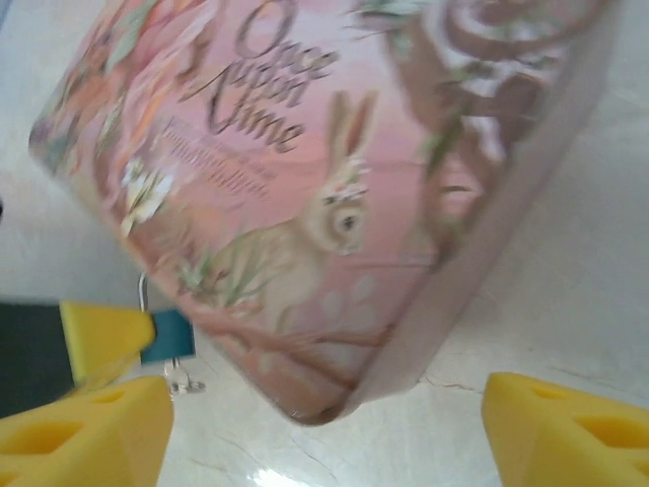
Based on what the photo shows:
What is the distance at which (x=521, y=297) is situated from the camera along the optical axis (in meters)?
0.168

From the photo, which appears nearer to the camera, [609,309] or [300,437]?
[609,309]

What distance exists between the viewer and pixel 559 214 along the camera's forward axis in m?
0.169

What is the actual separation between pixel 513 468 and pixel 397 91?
0.101 metres

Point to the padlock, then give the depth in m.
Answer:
(168, 335), 0.189 m

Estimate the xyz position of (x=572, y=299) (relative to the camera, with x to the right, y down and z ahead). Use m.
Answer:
(0.102, 0.022, 0.159)

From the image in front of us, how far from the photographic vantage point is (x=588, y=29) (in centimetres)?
10.0

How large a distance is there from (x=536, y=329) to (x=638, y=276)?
4.1 centimetres

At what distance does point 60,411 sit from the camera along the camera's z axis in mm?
74

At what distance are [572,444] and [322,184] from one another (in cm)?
9.0

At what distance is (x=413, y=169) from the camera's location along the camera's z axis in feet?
0.365

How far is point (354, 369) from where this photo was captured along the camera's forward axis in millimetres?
107

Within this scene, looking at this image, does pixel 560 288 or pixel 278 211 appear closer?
pixel 278 211

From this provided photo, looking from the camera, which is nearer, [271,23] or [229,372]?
[271,23]

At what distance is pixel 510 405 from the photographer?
0.265 ft

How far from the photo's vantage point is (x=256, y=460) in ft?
0.689

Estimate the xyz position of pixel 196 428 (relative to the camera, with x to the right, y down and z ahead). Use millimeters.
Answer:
(-73, 108, 233)

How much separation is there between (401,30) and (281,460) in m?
0.199
